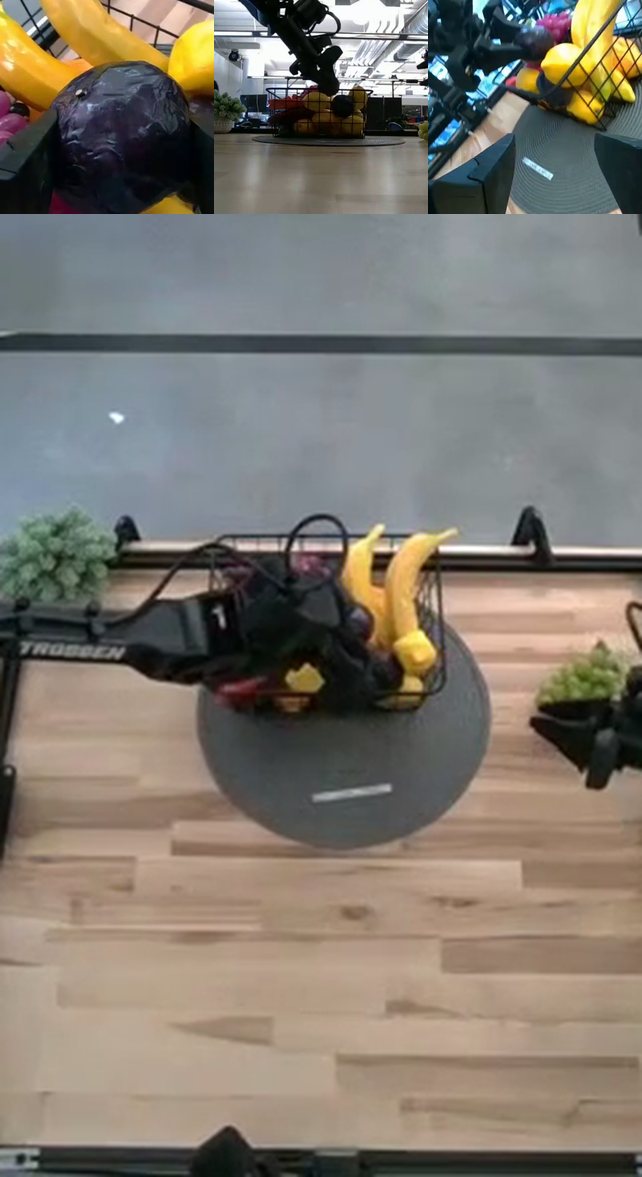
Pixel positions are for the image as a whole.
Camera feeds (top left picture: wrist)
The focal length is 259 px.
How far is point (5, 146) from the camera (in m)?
0.07
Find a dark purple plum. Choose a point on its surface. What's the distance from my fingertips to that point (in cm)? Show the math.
Where the fingertips would meet: pixel (125, 123), depth ≈ 11.0 cm
Dark purple plum: pixel (122, 134), depth ≈ 8.1 cm
Forward = object depth - fingertip depth = 8.1 - 11.0 = -2.9 cm
Right of the fingertips ≈ -0.3 cm
Down from the fingertips ≈ -0.1 cm
Distance = sqrt(forward^2 + right^2 + down^2) = sqrt((-2.9)^2 + (-0.3)^2 + (-0.1)^2) = 2.9 cm
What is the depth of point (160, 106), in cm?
8.7
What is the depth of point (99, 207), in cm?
8.3
